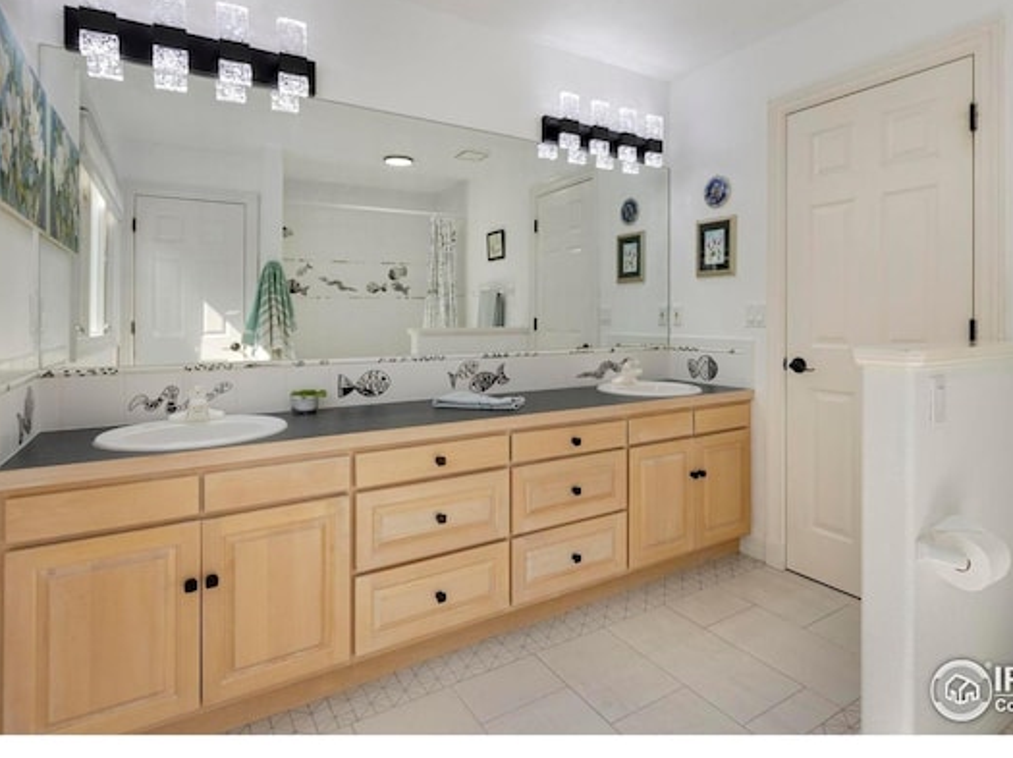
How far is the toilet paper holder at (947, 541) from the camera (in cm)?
143.3
